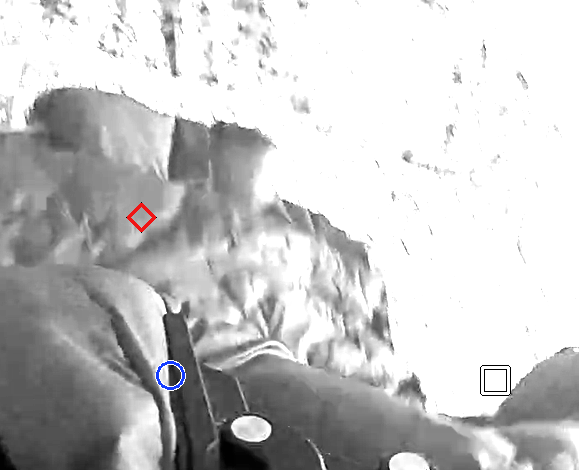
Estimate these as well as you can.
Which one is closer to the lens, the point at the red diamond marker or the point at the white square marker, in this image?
The point at the red diamond marker.
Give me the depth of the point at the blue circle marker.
9.6 cm.
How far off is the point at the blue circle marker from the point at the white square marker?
66.1 cm.
